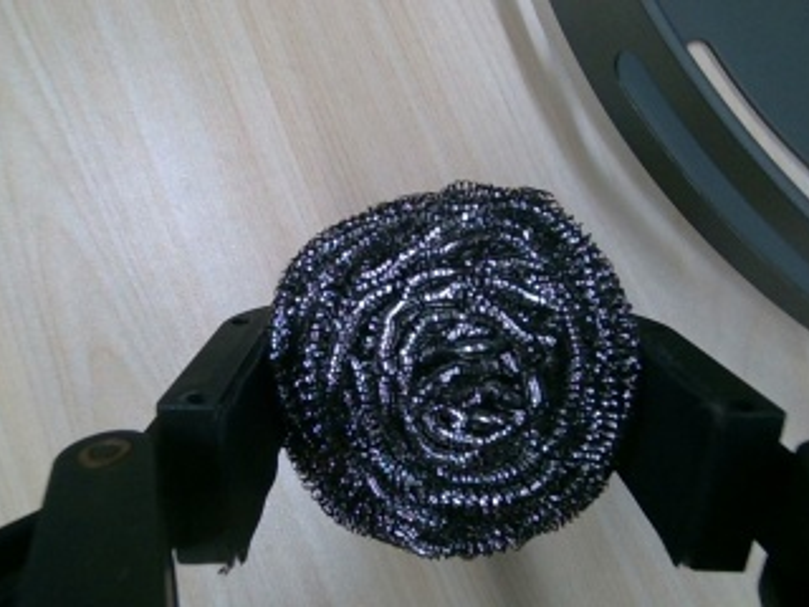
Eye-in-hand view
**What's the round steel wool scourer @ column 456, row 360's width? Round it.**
5 centimetres

